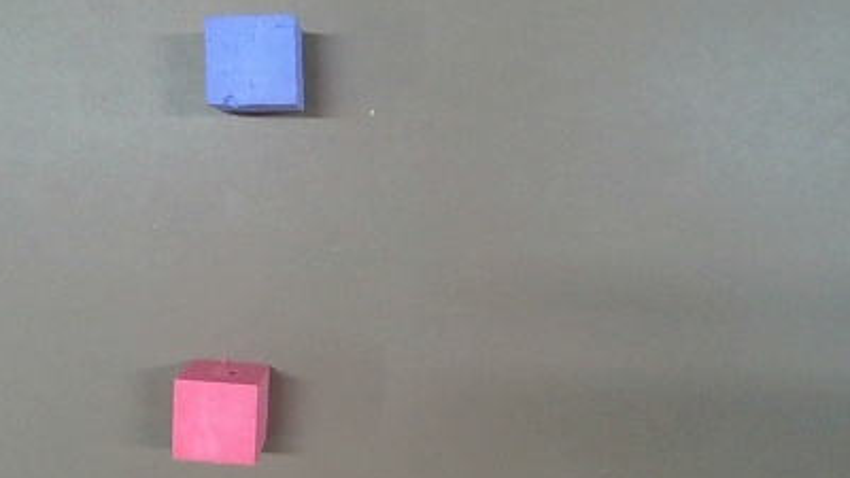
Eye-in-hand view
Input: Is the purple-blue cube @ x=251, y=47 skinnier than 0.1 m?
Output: yes
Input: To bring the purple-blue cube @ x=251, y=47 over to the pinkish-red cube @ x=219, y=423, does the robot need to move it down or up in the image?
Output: down
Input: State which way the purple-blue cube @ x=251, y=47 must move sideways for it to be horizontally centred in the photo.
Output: right
